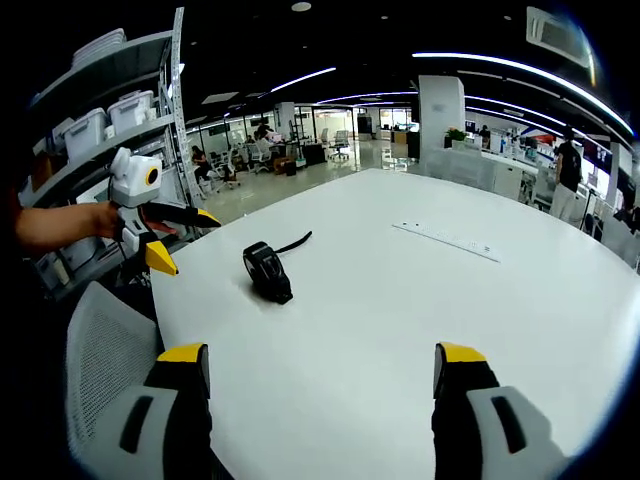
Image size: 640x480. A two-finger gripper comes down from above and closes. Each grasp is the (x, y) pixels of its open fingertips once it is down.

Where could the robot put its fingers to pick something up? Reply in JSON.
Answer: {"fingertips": [[244, 278], [281, 252]]}

